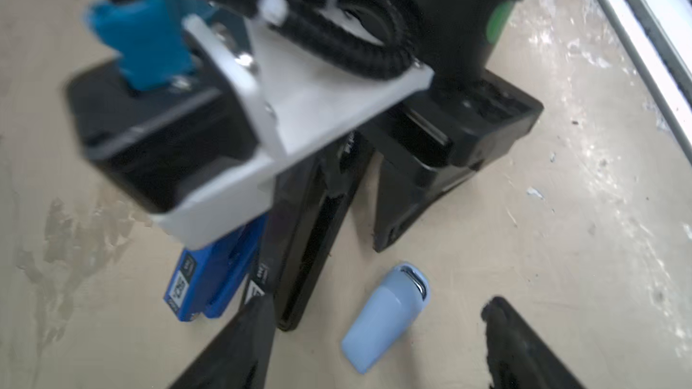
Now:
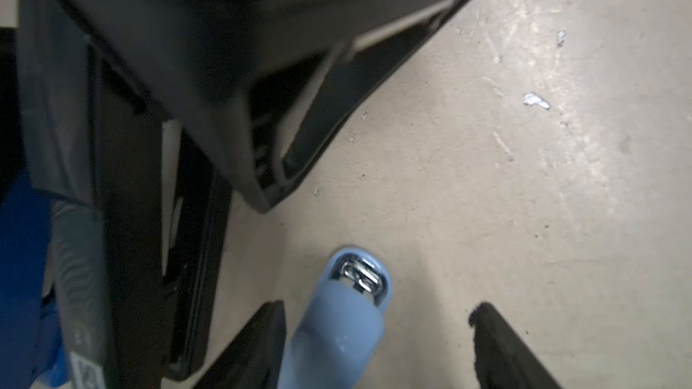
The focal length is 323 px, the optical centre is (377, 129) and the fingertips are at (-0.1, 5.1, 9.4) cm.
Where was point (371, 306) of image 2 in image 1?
[420, 298]
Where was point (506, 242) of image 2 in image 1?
[508, 281]
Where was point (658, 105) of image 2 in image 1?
[614, 208]
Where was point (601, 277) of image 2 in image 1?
[572, 318]
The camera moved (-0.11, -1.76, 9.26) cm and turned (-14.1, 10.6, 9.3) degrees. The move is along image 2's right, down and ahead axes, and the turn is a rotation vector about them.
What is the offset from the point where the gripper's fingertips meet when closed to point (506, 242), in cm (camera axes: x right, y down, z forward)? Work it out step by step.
In image 1: (508, 281)
Lens distortion: small, but non-square pixels can throw off triangulation
Depth ≈ 12.6 cm
Right of the camera ≈ 5.1 cm
Down from the camera ≈ 4.2 cm
From the fingertips = (right, down, depth) - fingertips = (5.1, 4.2, 12.6) - (-0.1, 5.1, 9.4) = (5.2, -0.9, 3.2) cm
Between the fingers? no
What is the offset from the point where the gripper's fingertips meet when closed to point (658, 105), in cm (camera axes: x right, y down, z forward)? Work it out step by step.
In image 1: (614, 208)
Lens distortion: small
With the camera's turn undone = (614, 208) rotated by (14.1, -10.6, -9.3) degrees = (532, 93)
Shift in x = 532 - 658 = -126 px
Pixels from centre = 532 - 377 = 155 px
Depth = (focal length * move right - pixels from centre * move ahead) / shift = (323 * (-0.11) - 155 * 9.26) / (-126) = (-35.53 - 1435.3) / (-126) = -1470.83 / (-126) = 11.7 cm
Right of the camera = (x - centre x) * depth / focal length = (658 - 377) * 11.7 / 323 = 10.2 cm
Down from the camera = (y - centre y) * depth / focal length = (105 - 129) * 11.7 / 323 = -0.9 cm
From the fingertips = (right, down, depth) - fingertips = (10.2, -0.9, 11.7) - (-0.1, 5.1, 9.4) = (10.3, -6.0, 2.3) cm
Between the fingers? no
